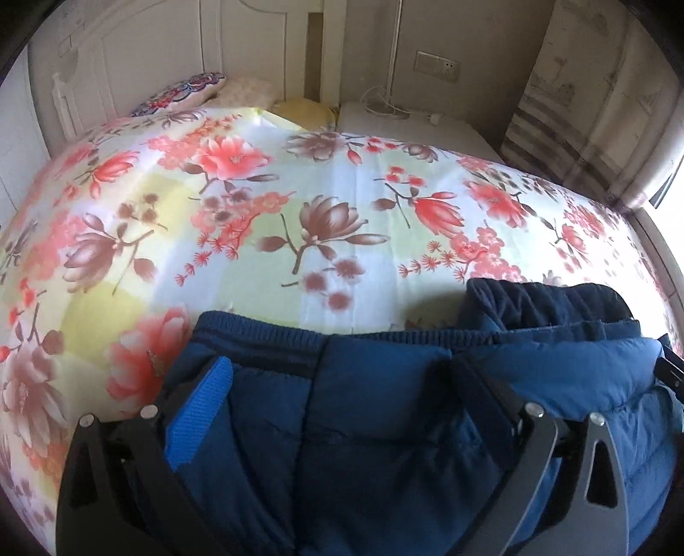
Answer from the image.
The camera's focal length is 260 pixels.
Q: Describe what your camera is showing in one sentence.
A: A dark blue padded garment is in front of the gripper fingers on a bed with a floral cover, with a pale headboard, a power outlet on the wall and a curtain in the background.
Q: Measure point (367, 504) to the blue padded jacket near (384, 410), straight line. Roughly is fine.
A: Around 40 mm
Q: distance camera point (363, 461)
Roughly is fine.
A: Around 84 mm
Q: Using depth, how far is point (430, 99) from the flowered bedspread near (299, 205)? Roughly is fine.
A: Around 967 mm
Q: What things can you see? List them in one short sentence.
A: I can see a dark blue padded garment, a floral bed cover, pillows, a white headboard, a wall outlet, a white cable, a curtain and black gripper fingers.
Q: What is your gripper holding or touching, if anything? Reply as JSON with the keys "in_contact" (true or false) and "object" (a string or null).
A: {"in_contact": true, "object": "dark blue padded garment"}
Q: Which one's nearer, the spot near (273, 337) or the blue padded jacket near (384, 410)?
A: The blue padded jacket
